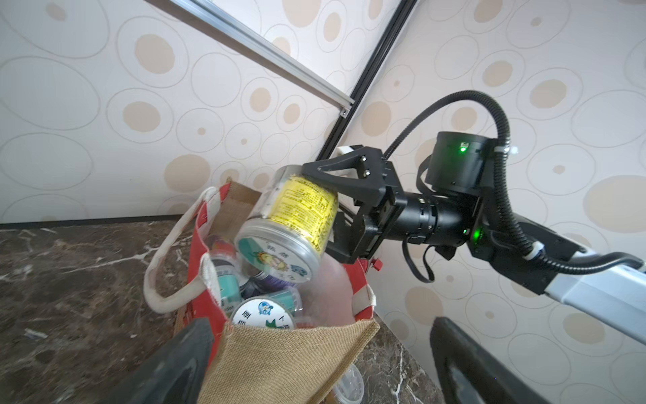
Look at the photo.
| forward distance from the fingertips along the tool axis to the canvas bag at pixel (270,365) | 0.06 meters. |
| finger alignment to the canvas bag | Left by 0.05 meters, then down by 0.13 meters. |
